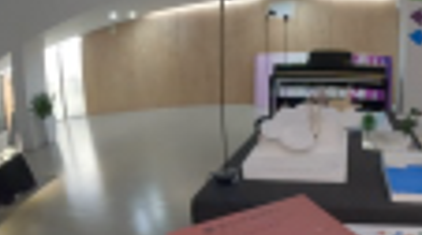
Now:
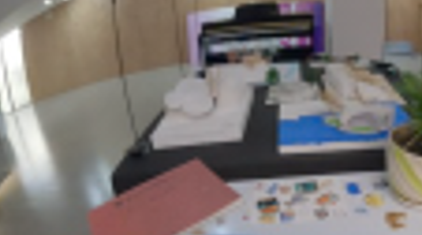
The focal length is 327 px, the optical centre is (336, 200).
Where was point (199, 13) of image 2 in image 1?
[270, 54]
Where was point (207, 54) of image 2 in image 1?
[277, 96]
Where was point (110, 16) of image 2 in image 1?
[176, 44]
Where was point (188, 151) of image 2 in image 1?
[286, 186]
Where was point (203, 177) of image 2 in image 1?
[315, 215]
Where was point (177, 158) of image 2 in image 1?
[276, 192]
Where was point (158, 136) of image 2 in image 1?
[249, 165]
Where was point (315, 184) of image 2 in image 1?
out of view
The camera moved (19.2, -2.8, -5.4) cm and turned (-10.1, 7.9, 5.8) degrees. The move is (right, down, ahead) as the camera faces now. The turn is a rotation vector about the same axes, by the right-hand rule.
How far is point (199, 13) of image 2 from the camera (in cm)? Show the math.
Same point in image 1: (270, 54)
Lens distortion: too large to triangulate
Depth by eye ≈ 447.8 cm
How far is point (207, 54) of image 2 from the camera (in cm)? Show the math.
Same point in image 1: (277, 96)
Lens distortion: too large to triangulate
Depth by eye ≈ 346.6 cm
